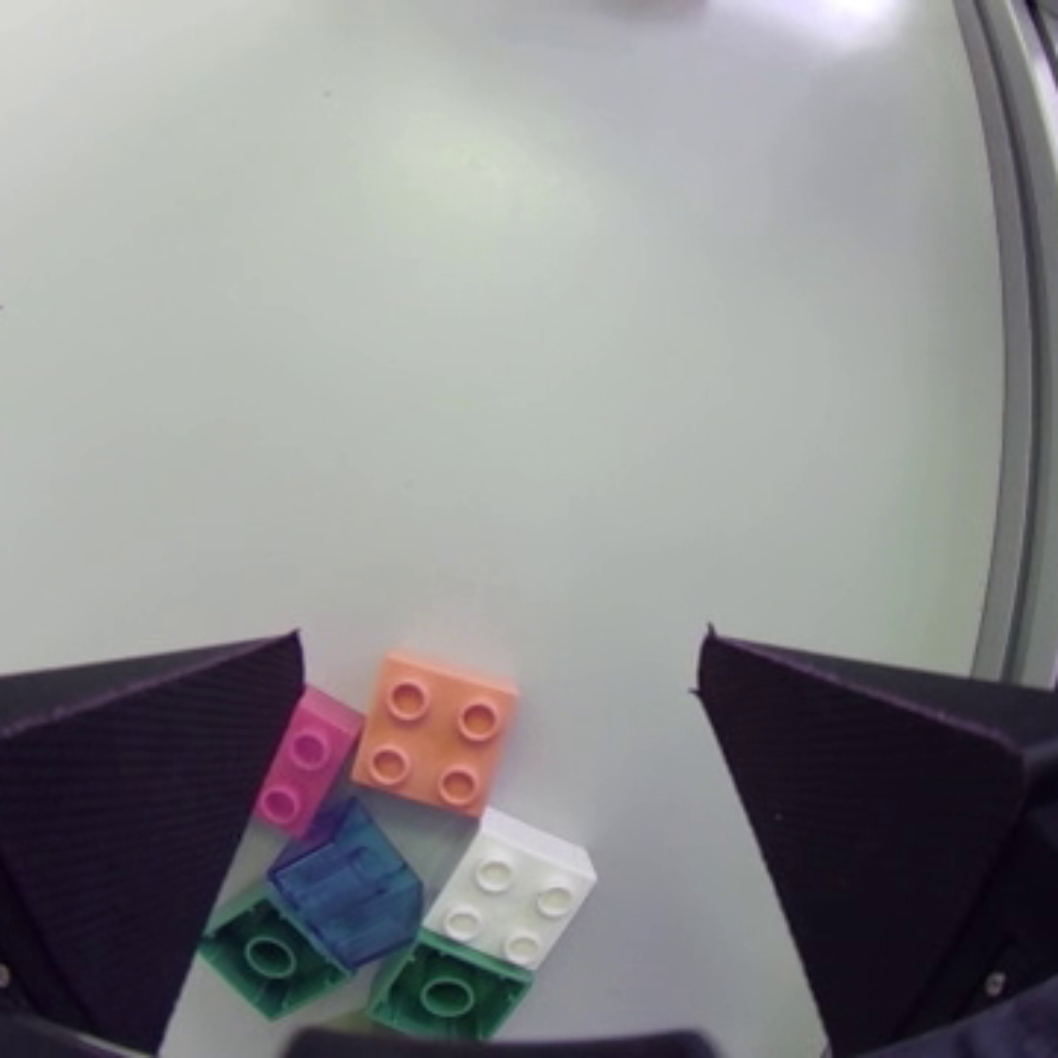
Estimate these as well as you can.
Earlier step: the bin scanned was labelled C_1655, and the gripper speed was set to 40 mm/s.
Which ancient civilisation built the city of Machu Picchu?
The Inca
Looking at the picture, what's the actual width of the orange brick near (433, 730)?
3.1 cm
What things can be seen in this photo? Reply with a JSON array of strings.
["orange brick", "pink brick", "white brick", "translucent blue brick", "green bricks", "black gripper fingers"]
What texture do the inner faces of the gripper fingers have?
They are covered in fine parallel ridges.
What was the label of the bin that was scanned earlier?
The scanned bin was labelled C_1655.
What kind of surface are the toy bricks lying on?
A smooth, pale surface
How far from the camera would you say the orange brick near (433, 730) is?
14.0 cm
